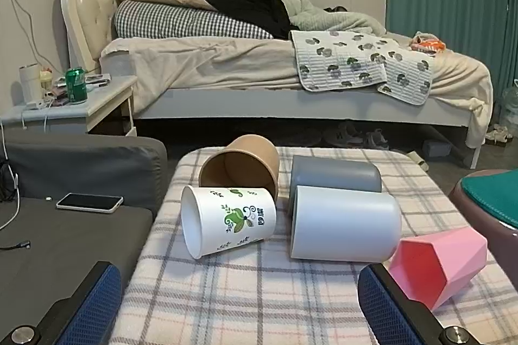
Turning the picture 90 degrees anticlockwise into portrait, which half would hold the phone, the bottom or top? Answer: Bottom.
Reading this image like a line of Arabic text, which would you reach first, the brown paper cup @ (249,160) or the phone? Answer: The brown paper cup.
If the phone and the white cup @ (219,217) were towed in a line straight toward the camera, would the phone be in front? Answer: No.
